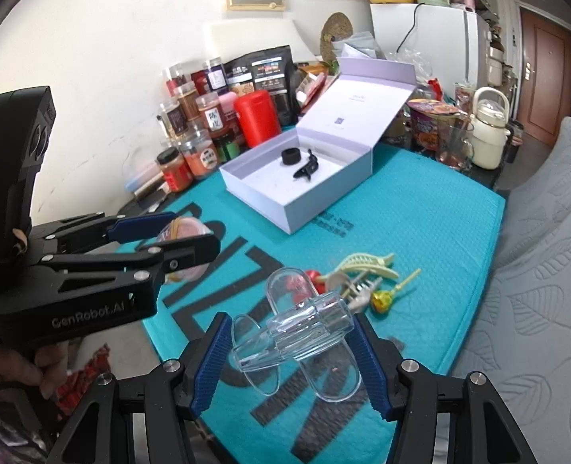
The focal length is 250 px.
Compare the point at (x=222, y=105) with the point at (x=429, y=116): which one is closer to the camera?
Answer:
the point at (x=429, y=116)
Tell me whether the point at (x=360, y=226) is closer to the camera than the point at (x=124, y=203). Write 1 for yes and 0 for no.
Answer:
1
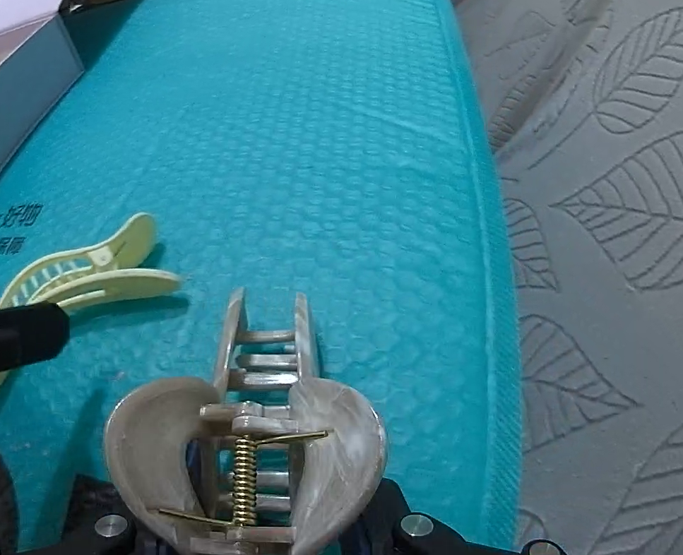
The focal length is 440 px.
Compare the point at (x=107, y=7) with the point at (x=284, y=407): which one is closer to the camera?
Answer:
the point at (x=284, y=407)
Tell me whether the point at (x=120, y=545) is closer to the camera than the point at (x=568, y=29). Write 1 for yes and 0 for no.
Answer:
1
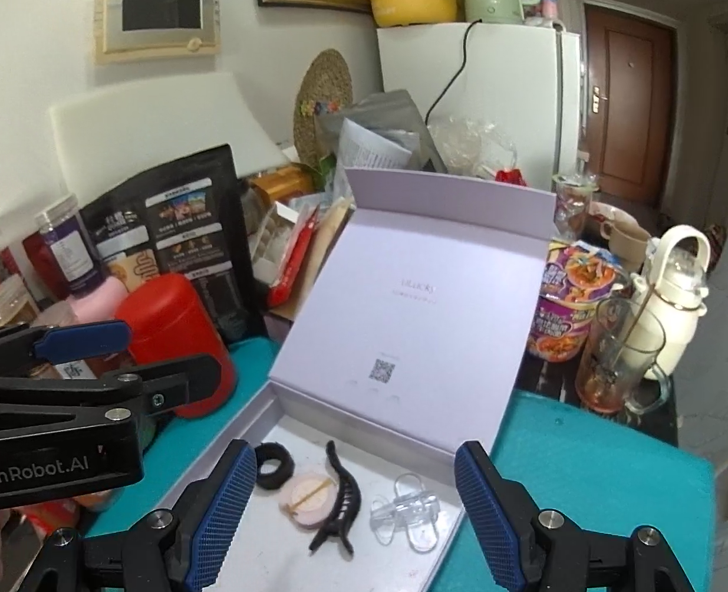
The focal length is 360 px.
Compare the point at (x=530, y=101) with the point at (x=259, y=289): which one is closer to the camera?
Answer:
the point at (x=259, y=289)
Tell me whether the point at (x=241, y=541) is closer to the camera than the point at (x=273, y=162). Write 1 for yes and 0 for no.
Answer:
1
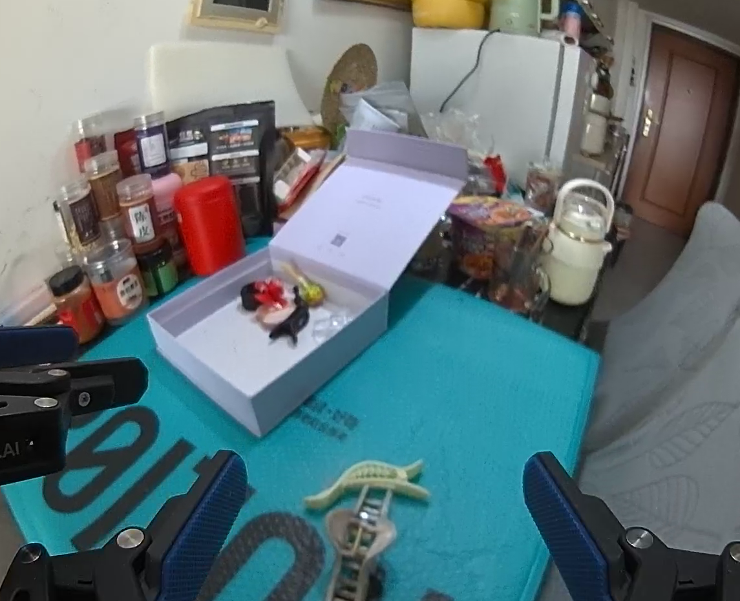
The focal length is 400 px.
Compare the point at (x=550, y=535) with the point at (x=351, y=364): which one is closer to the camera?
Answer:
the point at (x=550, y=535)
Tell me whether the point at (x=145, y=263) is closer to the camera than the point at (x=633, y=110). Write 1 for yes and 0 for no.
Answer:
1
